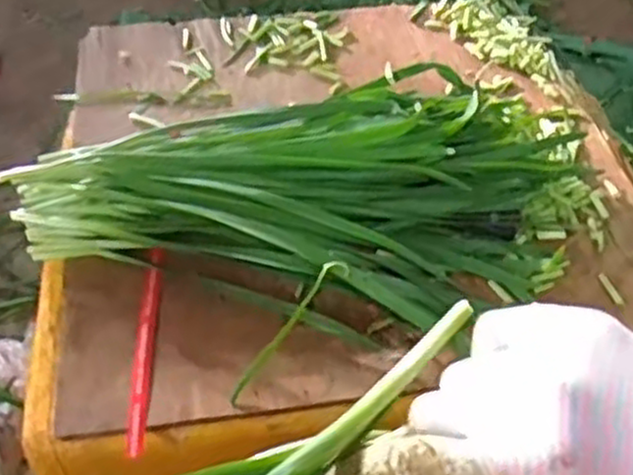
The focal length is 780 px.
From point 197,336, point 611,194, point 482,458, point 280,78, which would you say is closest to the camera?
point 482,458

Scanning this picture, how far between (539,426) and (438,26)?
659 mm

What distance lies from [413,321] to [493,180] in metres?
0.144

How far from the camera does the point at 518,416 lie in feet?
0.792

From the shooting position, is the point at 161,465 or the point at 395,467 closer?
the point at 395,467

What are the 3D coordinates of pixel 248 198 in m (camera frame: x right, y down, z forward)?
(-0.051, -0.029, 0.588)

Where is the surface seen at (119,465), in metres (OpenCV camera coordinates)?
(-0.127, 0.147, 0.501)

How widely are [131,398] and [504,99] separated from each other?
442mm

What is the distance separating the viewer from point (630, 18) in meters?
1.330

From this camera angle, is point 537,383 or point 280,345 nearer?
point 537,383

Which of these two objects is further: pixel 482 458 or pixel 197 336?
pixel 197 336

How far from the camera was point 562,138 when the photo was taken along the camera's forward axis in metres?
0.704

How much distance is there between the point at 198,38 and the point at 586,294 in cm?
46.3

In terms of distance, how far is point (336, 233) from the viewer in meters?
0.589

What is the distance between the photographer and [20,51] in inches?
48.95

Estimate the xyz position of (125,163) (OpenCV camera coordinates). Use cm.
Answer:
(-15.0, -5.8, 61.1)

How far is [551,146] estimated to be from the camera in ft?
2.278

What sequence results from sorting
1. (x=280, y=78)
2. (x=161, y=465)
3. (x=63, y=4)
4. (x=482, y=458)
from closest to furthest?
(x=482, y=458), (x=161, y=465), (x=280, y=78), (x=63, y=4)

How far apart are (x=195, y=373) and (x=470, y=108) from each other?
12.40 inches

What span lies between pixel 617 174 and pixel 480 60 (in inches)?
7.48

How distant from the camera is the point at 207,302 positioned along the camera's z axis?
1.903 ft

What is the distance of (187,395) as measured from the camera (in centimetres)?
53.5

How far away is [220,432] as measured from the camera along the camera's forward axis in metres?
0.521
